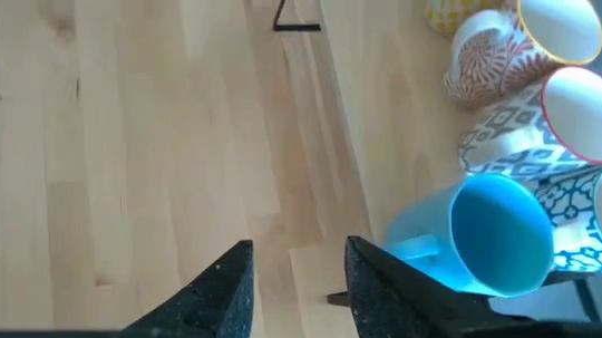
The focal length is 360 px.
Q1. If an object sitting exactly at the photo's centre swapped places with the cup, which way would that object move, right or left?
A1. right

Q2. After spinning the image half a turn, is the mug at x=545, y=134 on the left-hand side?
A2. yes

